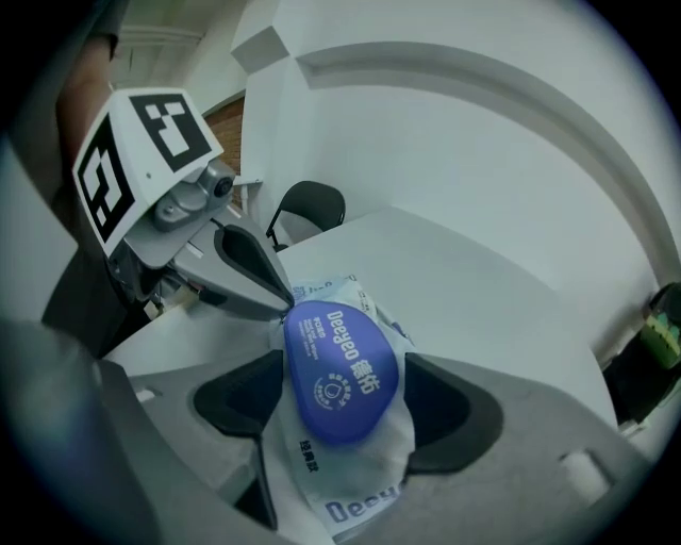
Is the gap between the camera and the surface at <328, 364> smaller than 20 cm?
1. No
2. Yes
2.
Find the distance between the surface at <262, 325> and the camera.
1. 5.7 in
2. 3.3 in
1.
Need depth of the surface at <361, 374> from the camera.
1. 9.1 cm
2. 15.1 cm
1.
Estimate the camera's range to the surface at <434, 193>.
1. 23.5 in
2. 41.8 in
1.
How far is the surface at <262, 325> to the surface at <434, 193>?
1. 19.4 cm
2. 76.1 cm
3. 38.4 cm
2.
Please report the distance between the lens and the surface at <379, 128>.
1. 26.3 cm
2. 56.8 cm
2.
